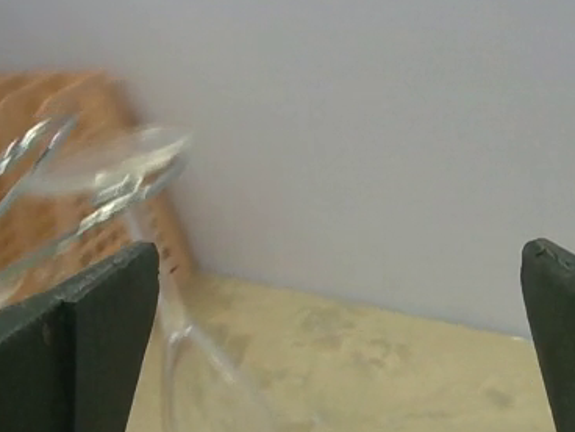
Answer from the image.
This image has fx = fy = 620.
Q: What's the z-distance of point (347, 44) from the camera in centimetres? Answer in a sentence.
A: The depth is 48.0 cm.
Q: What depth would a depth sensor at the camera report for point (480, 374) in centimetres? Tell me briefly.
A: Approximately 52.1 cm.
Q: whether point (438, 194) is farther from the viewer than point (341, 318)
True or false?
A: false
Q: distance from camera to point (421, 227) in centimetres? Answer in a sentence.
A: That's 54.4 cm.
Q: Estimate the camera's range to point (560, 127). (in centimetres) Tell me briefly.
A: 41.5 cm from the camera.
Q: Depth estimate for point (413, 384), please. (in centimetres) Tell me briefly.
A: 53.6 cm or so.
